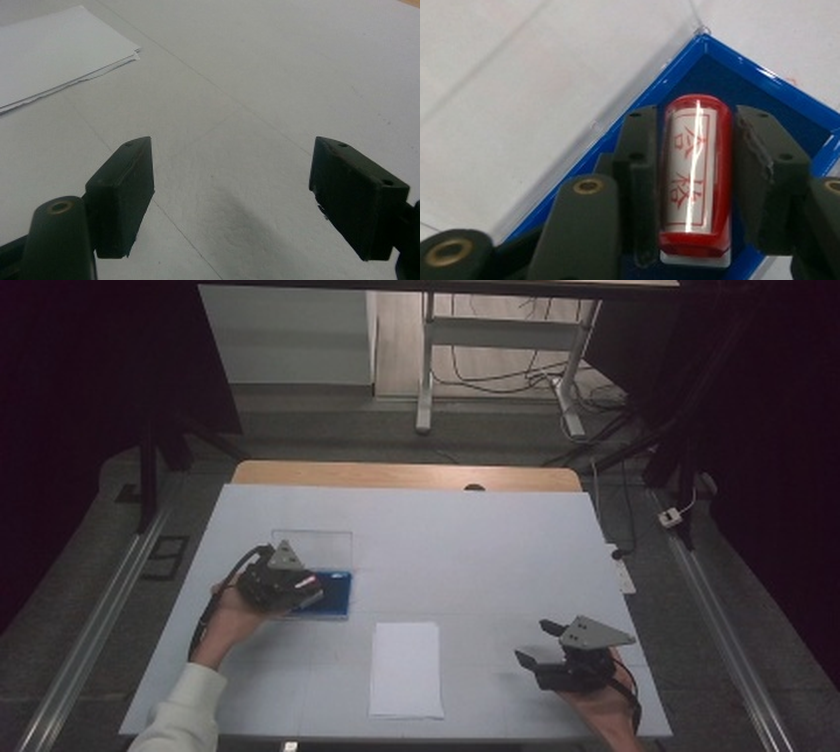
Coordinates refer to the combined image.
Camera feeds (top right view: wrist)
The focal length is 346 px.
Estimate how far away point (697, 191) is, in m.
0.099
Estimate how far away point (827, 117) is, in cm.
13.9
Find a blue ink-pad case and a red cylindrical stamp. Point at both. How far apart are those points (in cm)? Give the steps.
Blue ink-pad case: pixel (804, 124), depth ≈ 14.2 cm
Red cylindrical stamp: pixel (694, 175), depth ≈ 10.0 cm
Difference across the image ≈ 5.2 cm
Depth difference = 14.2 − 10.0 = 4.2 cm
Straight-line distance = √(difference across the image² + depth difference²) = √(5.2² + 4.2²) = 6.7 cm
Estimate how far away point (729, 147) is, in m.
0.108
